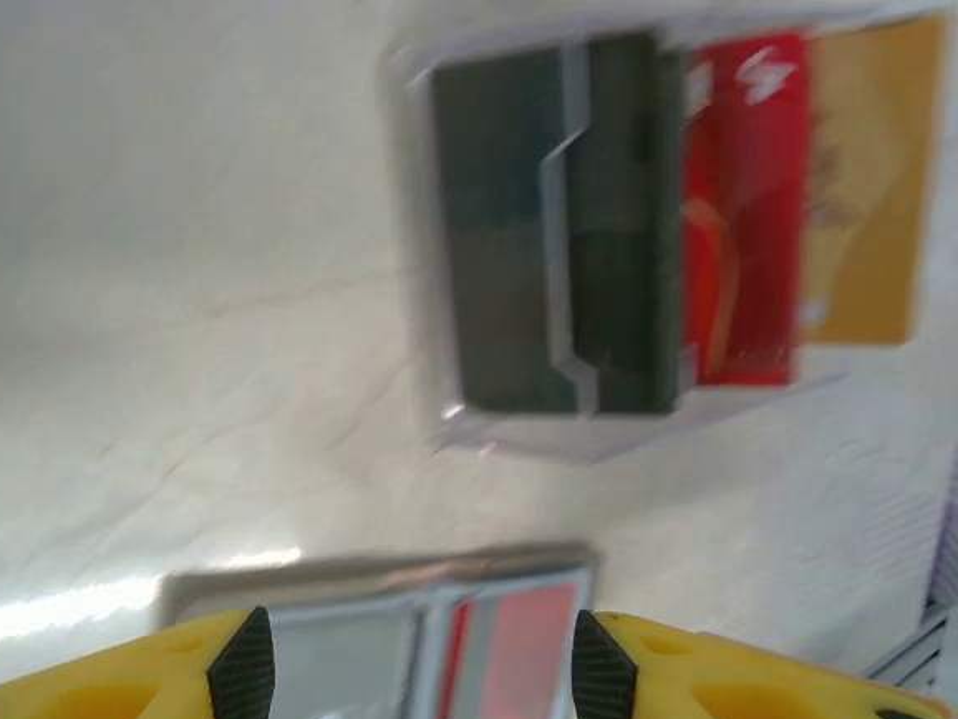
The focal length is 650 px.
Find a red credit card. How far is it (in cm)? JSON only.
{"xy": [746, 158], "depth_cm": 16.7}
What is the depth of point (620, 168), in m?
0.15
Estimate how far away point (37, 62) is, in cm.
12.0
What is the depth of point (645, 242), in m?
0.16
